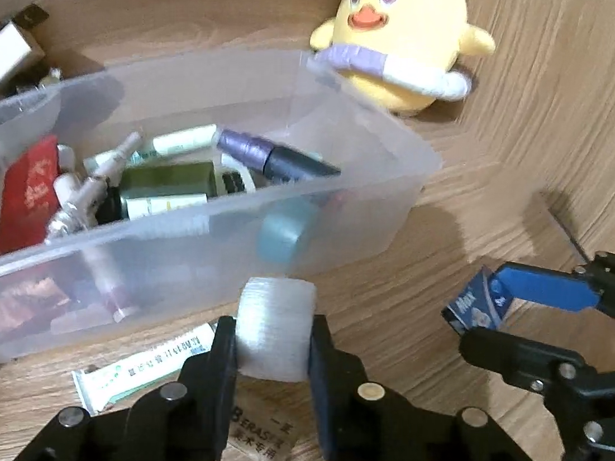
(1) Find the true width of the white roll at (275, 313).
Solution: Approx. 2.4 cm
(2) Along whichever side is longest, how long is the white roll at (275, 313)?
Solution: Approx. 3.5 cm
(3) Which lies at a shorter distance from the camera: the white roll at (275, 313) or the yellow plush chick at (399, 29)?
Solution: The white roll
